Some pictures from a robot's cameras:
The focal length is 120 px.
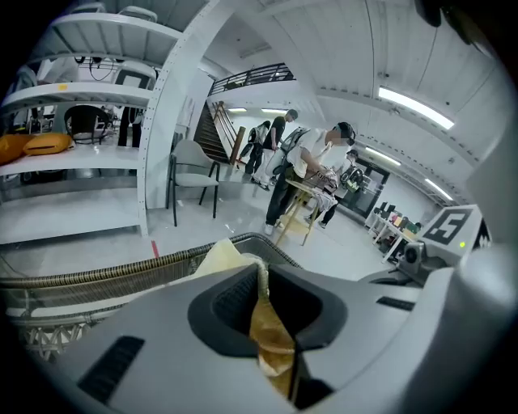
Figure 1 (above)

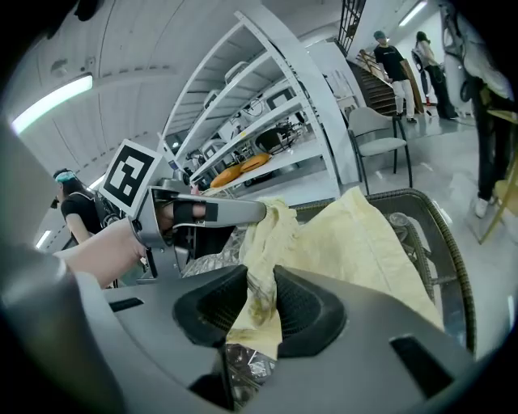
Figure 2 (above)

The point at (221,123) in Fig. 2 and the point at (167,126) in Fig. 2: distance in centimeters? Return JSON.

{"value_cm": 77}

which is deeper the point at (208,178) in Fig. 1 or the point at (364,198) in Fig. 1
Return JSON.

{"value": "point at (364,198) in Fig. 1"}

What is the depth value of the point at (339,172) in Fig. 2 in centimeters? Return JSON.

{"value_cm": 123}

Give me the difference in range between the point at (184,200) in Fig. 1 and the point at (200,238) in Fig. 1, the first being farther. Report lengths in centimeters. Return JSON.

{"value_cm": 42}

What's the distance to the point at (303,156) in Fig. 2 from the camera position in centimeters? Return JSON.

{"value_cm": 94}

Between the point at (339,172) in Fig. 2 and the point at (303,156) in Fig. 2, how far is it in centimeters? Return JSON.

{"value_cm": 63}

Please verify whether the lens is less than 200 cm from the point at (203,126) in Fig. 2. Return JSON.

{"value": true}

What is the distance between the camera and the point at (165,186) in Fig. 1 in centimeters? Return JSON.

{"value_cm": 109}

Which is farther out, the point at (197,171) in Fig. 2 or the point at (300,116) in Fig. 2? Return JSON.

{"value": "point at (197,171) in Fig. 2"}

